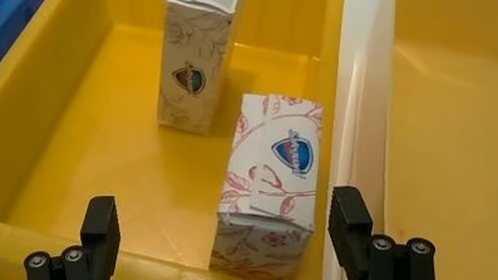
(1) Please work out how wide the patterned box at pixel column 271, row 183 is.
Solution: 1.2 inches or so.
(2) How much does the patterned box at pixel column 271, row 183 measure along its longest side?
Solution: About 2.8 inches, I think.
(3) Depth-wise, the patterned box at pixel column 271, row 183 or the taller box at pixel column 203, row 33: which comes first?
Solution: It's the patterned box.
